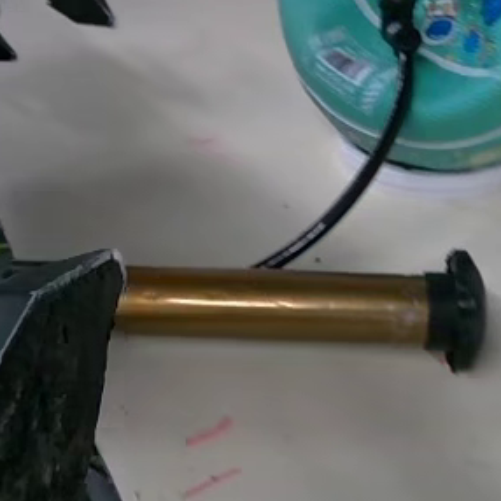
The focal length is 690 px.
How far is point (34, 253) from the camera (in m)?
0.346
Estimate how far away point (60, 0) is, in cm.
41.6
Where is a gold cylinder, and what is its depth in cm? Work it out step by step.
Pixel: (170, 302)
Endpoints: (271, 339), (274, 271)
Size in the image = √((274 − 271)² + (339 − 271)²) = 68 px
True size ≈ 2.7 cm
Distance = focal length × true size ÷ size in the image = 690 × 2.7 ÷ 68 = 27.4 cm
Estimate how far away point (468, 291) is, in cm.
25.5
